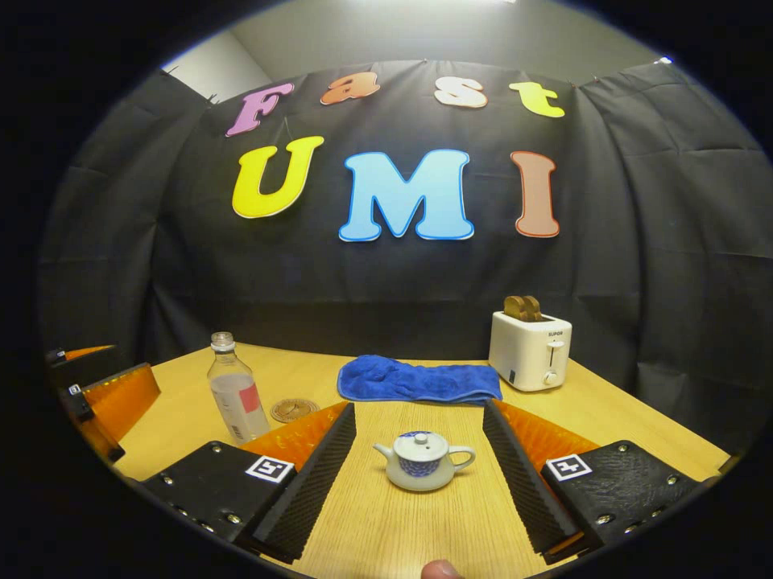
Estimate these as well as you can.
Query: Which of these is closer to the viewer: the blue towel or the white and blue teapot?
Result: white and blue teapot
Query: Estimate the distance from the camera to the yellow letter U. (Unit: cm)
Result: 62.3
